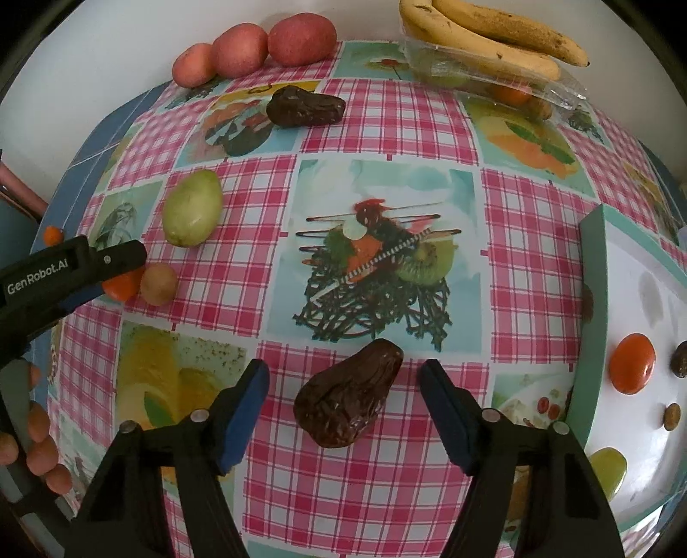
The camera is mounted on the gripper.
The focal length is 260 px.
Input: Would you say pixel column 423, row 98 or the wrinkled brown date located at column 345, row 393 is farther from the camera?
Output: Pixel column 423, row 98
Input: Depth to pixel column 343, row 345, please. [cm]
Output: 13.0cm
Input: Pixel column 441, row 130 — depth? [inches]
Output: 6.2in
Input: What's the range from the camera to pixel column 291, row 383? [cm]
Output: 12.8cm
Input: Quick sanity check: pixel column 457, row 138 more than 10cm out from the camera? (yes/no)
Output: Yes
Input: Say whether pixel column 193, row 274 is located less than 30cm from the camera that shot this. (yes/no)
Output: Yes
